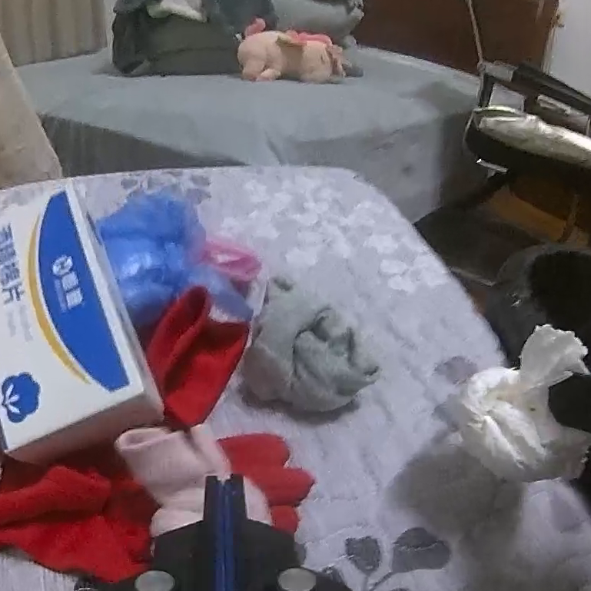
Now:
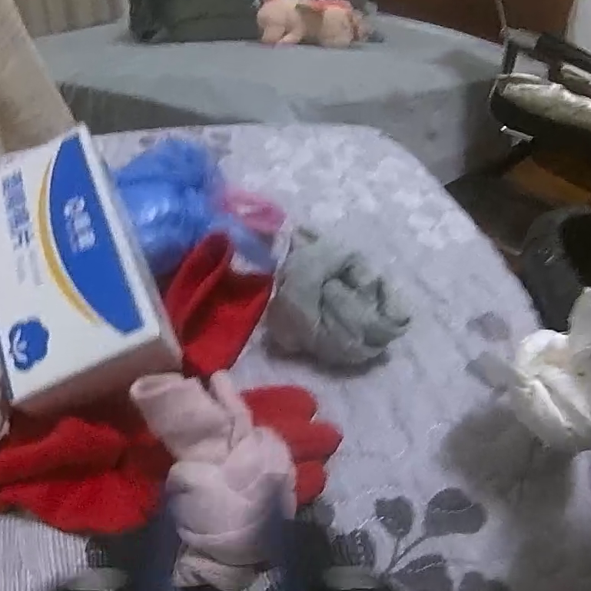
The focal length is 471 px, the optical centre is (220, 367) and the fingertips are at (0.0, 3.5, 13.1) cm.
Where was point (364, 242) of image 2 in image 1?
[337, 287]
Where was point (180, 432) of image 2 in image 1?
[164, 482]
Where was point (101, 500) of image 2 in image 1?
[89, 542]
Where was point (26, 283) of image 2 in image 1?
[17, 337]
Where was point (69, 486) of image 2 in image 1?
[59, 529]
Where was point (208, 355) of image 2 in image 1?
[188, 405]
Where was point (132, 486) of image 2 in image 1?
[118, 529]
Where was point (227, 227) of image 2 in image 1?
[205, 279]
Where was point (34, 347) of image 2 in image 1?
[26, 400]
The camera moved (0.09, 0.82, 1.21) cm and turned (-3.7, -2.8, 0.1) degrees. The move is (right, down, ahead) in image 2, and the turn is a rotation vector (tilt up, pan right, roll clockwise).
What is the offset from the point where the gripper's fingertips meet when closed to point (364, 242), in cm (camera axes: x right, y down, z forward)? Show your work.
Same point in image 1: (337, 287)
Lens distortion: too large to triangulate
Estimated depth ≈ 27.7 cm
Right of the camera ≈ 9.0 cm
Down from the camera ≈ -7.8 cm
From the fingertips = (right, down, depth) - fingertips = (9.0, -7.8, 27.7) - (0.0, 3.5, 13.1) = (9.0, -11.3, 14.6) cm
Between the fingers? no
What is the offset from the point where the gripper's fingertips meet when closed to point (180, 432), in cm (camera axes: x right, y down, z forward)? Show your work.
Same point in image 1: (164, 482)
Lens distortion: too large to triangulate
Estimated depth ≈ 14.4 cm
Right of the camera = (x - centre x) · depth / focal length = (180 - 220) · 14.4 / 471 = -1.2 cm
Down from the camera = (y - centre y) · depth / focal length = (432 - 367) · 14.4 / 471 = 2.0 cm
From the fingertips = (right, down, depth) - fingertips = (-1.2, 2.0, 14.4) - (0.0, 3.5, 13.1) = (-1.2, -1.5, 1.3) cm
Between the fingers? no
